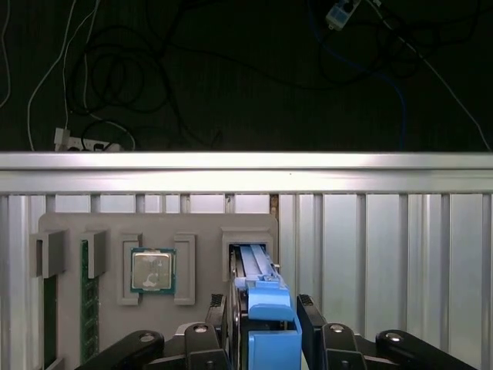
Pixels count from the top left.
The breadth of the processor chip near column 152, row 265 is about 3.4 centimeters.
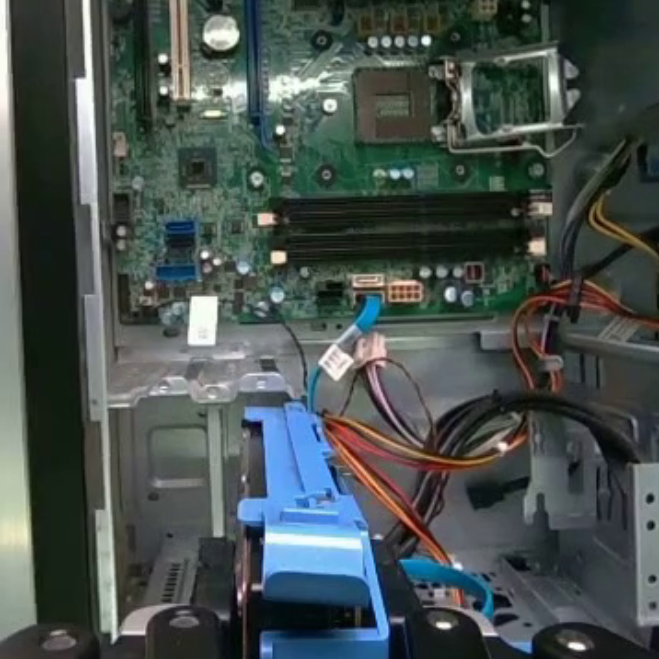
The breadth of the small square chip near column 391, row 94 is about 4.1 centimeters.
